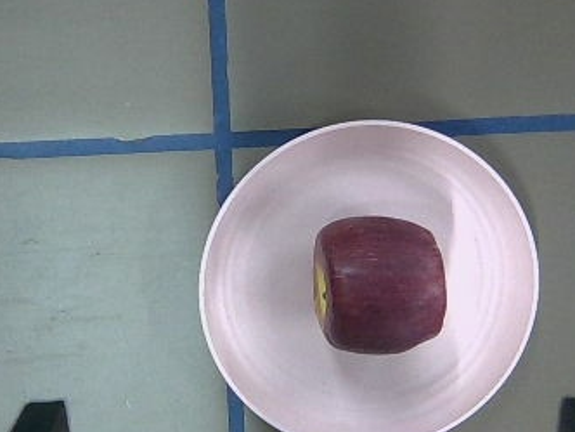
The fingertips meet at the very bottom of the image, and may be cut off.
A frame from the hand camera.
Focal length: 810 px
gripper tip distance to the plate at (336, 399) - 34.8cm
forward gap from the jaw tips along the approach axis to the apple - 25.1cm
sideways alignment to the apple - Right 4.7cm
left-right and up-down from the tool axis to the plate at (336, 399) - Right 3.3cm, down 13.7cm
